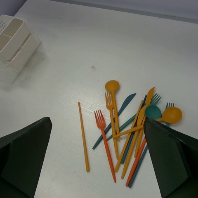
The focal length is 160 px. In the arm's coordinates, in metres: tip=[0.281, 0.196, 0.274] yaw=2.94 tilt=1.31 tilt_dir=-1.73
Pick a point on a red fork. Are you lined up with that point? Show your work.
Red fork: pixel (106, 149)
Going straight down, the gripper lands at: (119, 155)
Offset right in the picture ~ -0.032 m
Offset up in the picture ~ 0.016 m
Picture right, in the arm's axes = (cos(yaw), sin(yaw)) = (cos(2.94), sin(2.94)) = (-0.980, 0.200)
Picture up, in the arm's axes = (-sin(yaw), cos(yaw)) = (-0.200, -0.980)
Move = offset right * picture right + offset up * picture up = -0.032 * (-0.980, 0.200) + 0.016 * (-0.200, -0.980) = (0.028, -0.022) m
New position = tip + move = (0.281, 0.196) + (0.028, -0.022) = (0.309, 0.174) m
Length of the move = sqrt(0.028**2 + (-0.022)**2) = 0.036 m
Lined up (within 0.02 m)? 0.036 >= 0.02, so no
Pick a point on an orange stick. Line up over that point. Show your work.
Orange stick: pixel (83, 136)
Going straight down, the gripper lands at: (119, 155)
Offset right in the picture ~ -0.091 m
Offset up in the picture ~ 0.051 m
Picture right, in the arm's axes = (cos(yaw), sin(yaw)) = (cos(2.94), sin(2.94)) = (-0.980, 0.200)
Picture up, in the arm's axes = (-sin(yaw), cos(yaw)) = (-0.200, -0.980)
Move = offset right * picture right + offset up * picture up = -0.091 * (-0.980, 0.200) + 0.051 * (-0.200, -0.980) = (0.079, -0.068) m
New position = tip + move = (0.281, 0.196) + (0.079, -0.068) = (0.360, 0.128) m
Length of the move = sqrt(0.079**2 + (-0.068)**2) = 0.104 m
Lined up before moving (within 0.02 m)? 0.104 >= 0.02, so no
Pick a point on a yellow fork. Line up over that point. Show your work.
Yellow fork: pixel (111, 120)
Going straight down, the gripper lands at: (119, 155)
Offset right in the picture ~ -0.017 m
Offset up in the picture ~ 0.086 m
Picture right, in the arm's axes = (cos(yaw), sin(yaw)) = (cos(2.94), sin(2.94)) = (-0.980, 0.200)
Picture up, in the arm's axes = (-sin(yaw), cos(yaw)) = (-0.200, -0.980)
Move = offset right * picture right + offset up * picture up = -0.017 * (-0.980, 0.200) + 0.086 * (-0.200, -0.980) = (-0.001, -0.088) m
New position = tip + move = (0.281, 0.196) + (-0.001, -0.088) = (0.280, 0.108) m
Length of the move = sqrt((-0.001)**2 + (-0.088)**2) = 0.088 m
Lined up before moving (within 0.02 m)? 0.088 >= 0.02, so no
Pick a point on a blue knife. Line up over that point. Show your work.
Blue knife: pixel (122, 108)
Going straight down, the gripper lands at: (119, 155)
Offset right in the picture ~ 0.013 m
Offset up in the picture ~ 0.119 m
Picture right, in the arm's axes = (cos(yaw), sin(yaw)) = (cos(2.94), sin(2.94)) = (-0.980, 0.200)
Picture up, in the arm's axes = (-sin(yaw), cos(yaw)) = (-0.200, -0.980)
Move = offset right * picture right + offset up * picture up = 0.013 * (-0.980, 0.200) + 0.119 * (-0.200, -0.980) = (-0.037, -0.114) m
New position = tip + move = (0.281, 0.196) + (-0.037, -0.114) = (0.244, 0.082) m
Length of the move = sqrt((-0.037)**2 + (-0.114)**2) = 0.120 m
Lined up before moving (within 0.02 m)? 0.120 >= 0.02, so no
